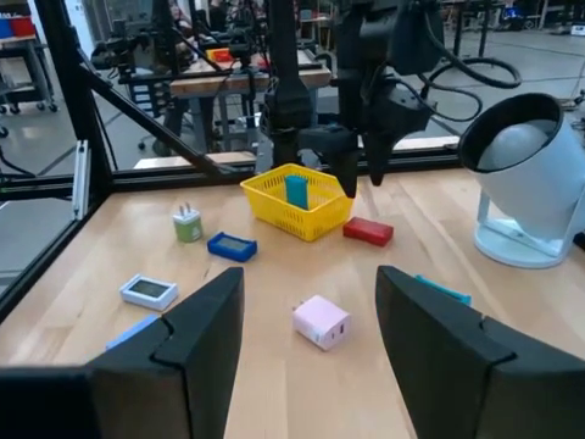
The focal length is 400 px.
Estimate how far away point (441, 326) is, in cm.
7.1
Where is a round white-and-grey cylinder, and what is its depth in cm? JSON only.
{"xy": [529, 183], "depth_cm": 41.5}
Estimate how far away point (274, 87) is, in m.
0.676
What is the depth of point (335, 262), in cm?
51.5
